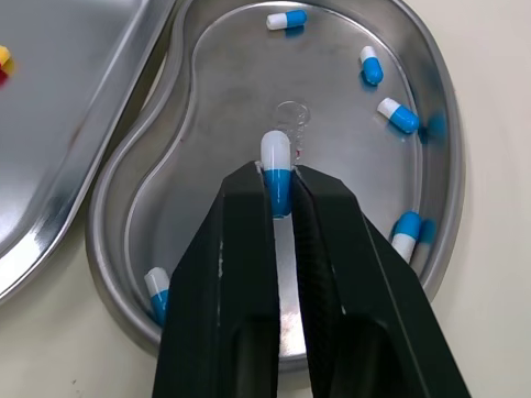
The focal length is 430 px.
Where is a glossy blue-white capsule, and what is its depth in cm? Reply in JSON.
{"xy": [371, 73], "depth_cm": 18.8}
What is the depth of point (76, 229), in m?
0.152
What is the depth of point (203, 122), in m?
0.177
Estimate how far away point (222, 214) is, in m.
0.075
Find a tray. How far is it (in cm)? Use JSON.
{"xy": [239, 80], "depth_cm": 19.1}
